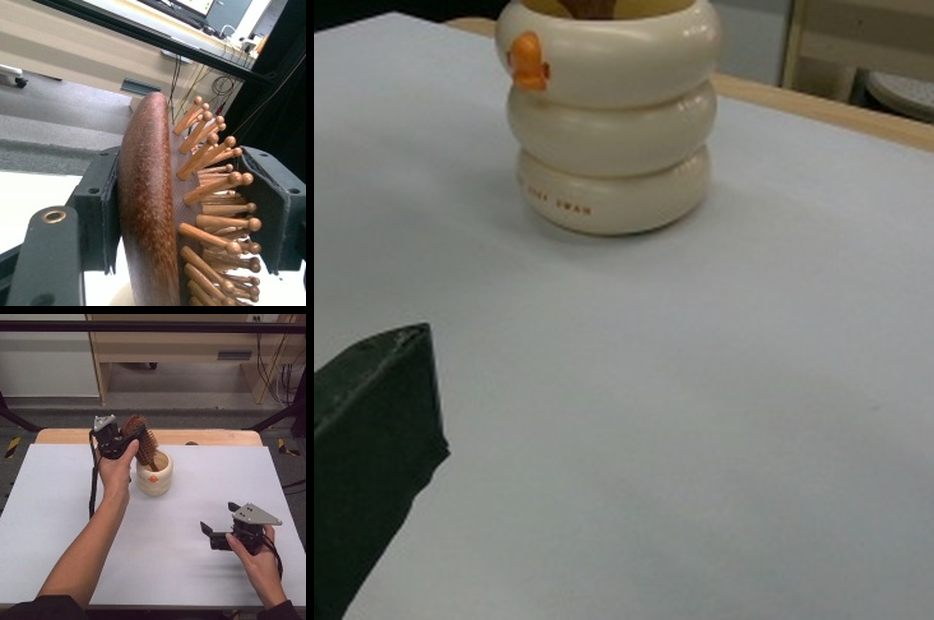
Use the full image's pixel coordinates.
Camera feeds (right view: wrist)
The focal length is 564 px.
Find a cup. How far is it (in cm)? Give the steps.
Pixel: (609, 117)
Endpoints: (508, 117), (713, 117)
Size in pixels = 713 − 508 = 205 px
Physical size ≈ 9.4 cm
Distance from the camera = focal length × physical size ÷ size in pixels = 564 × 9.4 ÷ 205 = 25.9 cm
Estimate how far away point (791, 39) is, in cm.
138.5
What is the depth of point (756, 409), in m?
0.203
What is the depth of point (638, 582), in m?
0.157
